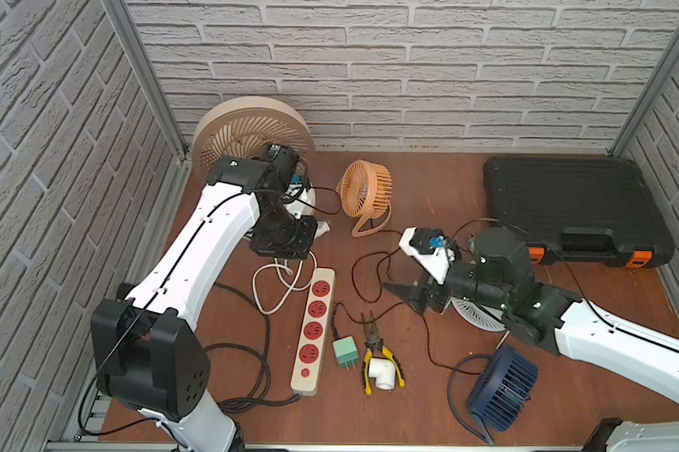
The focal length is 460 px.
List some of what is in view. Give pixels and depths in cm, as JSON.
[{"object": "green plug adapter", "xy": [345, 349], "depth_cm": 87.0}, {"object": "beige power strip red sockets", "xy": [306, 373], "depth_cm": 83.3}, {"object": "black plastic tool case", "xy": [590, 210], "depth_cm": 100.2}, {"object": "navy fan black cable", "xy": [471, 356], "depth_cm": 87.9}, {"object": "white plug adapter", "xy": [383, 370], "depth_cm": 83.5}, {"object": "yellow handled pliers", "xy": [375, 347], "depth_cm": 88.4}]
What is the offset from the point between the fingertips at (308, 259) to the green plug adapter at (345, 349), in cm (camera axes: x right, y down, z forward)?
6.2, 17.8, 5.0
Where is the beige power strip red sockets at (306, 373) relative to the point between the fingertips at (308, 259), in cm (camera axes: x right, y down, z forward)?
-0.5, 20.9, 1.3
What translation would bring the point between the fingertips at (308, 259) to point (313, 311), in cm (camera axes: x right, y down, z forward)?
-0.3, 11.7, 8.8
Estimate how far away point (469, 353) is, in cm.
89.2
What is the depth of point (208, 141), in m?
0.844
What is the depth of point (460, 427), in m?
0.806
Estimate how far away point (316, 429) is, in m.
0.796
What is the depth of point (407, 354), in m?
0.883
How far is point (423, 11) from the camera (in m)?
0.967
